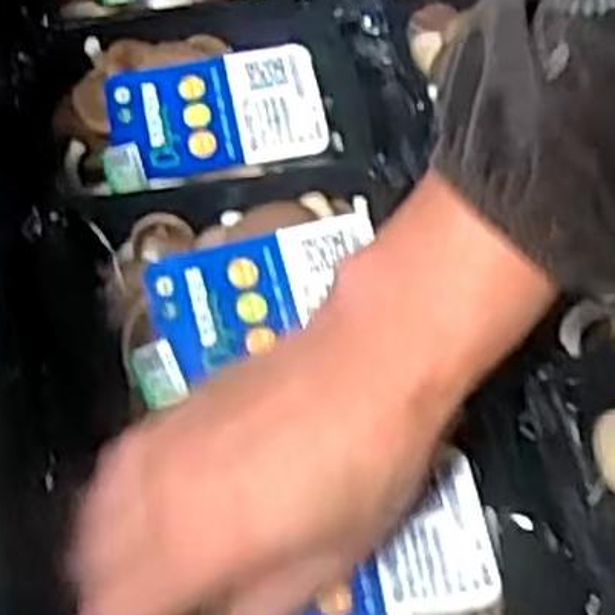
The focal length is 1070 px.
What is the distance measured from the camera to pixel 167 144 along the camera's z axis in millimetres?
490

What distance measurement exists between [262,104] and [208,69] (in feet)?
0.10

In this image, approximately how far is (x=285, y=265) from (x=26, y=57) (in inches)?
6.82

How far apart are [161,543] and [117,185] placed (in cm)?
21.0

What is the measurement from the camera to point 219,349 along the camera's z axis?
0.44m

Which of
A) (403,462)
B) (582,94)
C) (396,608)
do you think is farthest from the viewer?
(396,608)

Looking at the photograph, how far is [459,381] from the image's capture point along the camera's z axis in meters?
0.33

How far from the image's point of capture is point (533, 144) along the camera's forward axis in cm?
29.4

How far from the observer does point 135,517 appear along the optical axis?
0.33m

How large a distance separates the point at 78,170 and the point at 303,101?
0.11 meters

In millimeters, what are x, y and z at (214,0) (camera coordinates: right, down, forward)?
(-47, -157, 533)

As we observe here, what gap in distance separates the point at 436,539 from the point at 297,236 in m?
0.14

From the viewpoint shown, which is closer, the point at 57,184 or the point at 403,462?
the point at 403,462

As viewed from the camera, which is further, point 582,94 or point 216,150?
point 216,150

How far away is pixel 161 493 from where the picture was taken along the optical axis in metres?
0.33

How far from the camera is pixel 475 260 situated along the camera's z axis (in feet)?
1.05

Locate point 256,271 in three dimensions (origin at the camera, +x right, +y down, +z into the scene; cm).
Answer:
(-2.2, -1.5, 45.2)

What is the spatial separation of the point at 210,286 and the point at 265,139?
0.09 metres

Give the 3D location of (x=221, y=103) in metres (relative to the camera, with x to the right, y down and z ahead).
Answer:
(-0.041, -0.096, 0.496)

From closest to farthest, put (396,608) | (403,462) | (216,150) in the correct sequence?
(403,462)
(396,608)
(216,150)

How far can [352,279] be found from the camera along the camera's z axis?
344 mm

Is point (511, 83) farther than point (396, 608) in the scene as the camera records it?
No

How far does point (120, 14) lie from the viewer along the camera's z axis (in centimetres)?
52.9
